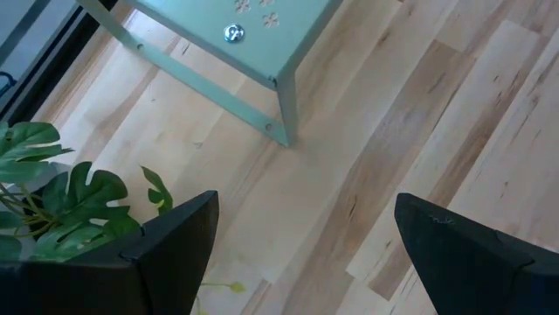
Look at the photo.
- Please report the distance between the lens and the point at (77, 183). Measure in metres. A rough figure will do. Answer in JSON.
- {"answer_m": 0.20}
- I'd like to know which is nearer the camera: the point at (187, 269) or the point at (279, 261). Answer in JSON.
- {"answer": "point at (187, 269)"}
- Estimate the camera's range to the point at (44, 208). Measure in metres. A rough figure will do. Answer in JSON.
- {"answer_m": 0.20}
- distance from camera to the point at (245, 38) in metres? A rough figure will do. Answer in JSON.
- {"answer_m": 0.13}
